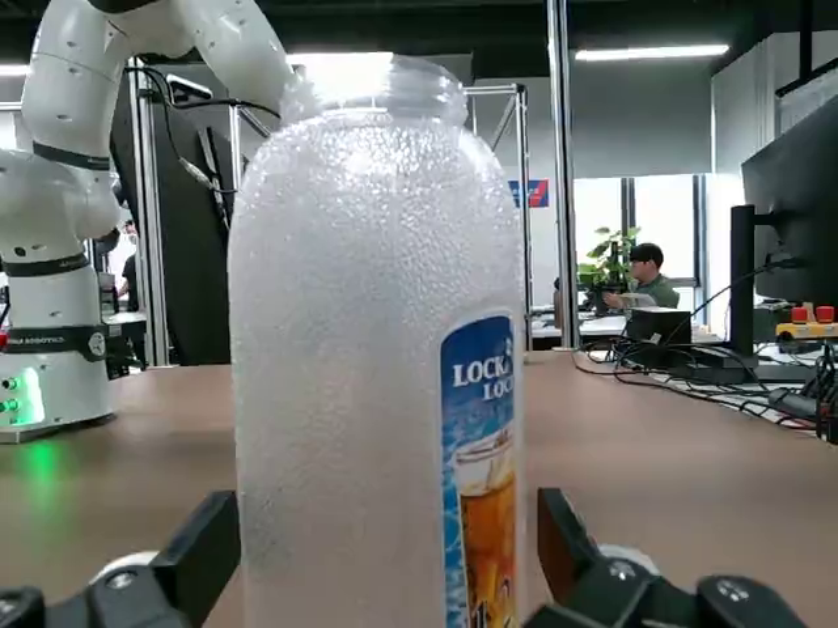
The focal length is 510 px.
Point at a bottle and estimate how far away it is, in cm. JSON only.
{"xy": [376, 247], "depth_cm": 11.8}
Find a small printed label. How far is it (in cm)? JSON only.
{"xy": [478, 352], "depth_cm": 12.6}
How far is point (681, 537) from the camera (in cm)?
35.7
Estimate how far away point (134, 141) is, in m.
1.338
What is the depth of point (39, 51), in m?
0.676
